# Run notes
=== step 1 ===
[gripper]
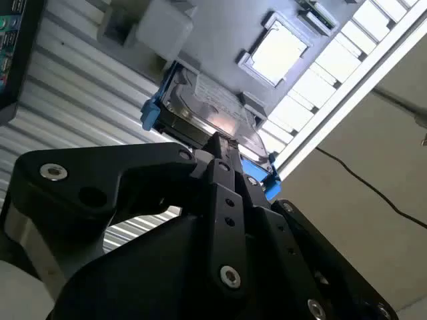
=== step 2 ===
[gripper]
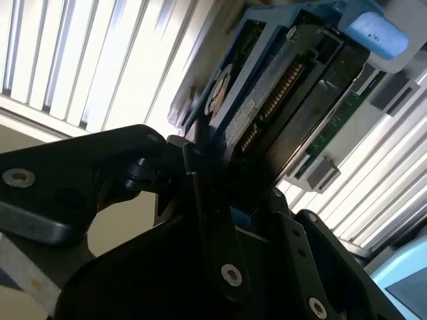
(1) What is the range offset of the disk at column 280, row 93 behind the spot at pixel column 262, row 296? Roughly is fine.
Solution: Measured from the camera, the disk at column 280, row 93 sits behind the spot at pixel column 262, row 296 by 0.03 m.
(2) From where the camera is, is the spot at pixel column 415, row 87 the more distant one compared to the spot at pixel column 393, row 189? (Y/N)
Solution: N.
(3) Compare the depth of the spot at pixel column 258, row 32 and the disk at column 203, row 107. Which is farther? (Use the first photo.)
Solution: Of the spot at pixel column 258, row 32 and the disk at column 203, row 107, the one sitting further away is the spot at pixel column 258, row 32.
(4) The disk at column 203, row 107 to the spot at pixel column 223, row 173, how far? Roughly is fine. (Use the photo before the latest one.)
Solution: A string stretched from the disk at column 203, row 107 to the spot at pixel column 223, row 173 would measure 0.10 m.
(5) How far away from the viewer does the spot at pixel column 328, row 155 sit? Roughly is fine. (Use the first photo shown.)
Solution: The distance between the lens and the spot at pixel column 328, row 155 is 1.30 m.
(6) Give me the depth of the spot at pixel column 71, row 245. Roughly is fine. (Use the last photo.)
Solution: Looking through the camera, the spot at pixel column 71, row 245 is about 0.07 m away.
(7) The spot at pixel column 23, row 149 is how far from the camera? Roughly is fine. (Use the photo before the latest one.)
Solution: The spot at pixel column 23, row 149 lies at roughly 0.38 m from the camera.
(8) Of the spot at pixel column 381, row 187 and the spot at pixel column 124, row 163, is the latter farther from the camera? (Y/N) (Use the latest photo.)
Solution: N.
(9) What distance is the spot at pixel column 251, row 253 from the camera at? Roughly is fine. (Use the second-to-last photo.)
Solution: In camera coordinates, the spot at pixel column 251, row 253 has a depth of 0.09 m.
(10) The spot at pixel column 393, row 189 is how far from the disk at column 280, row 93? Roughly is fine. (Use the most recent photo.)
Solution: Measured point to point, the disk at column 280, row 93 and the spot at pixel column 393, row 189 are 0.32 m apart.
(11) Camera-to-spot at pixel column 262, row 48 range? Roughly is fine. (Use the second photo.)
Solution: Relative to the camera, the spot at pixel column 262, row 48 sits at a depth of 0.13 m.
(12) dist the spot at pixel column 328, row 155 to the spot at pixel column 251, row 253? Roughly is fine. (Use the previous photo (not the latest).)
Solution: A straight line from the spot at pixel column 328, row 155 to the spot at pixel column 251, row 253 would be 1.33 m long.
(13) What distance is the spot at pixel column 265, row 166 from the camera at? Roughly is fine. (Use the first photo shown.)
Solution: Seen from the camera, the spot at pixel column 265, row 166 lies at a depth of 0.20 m.
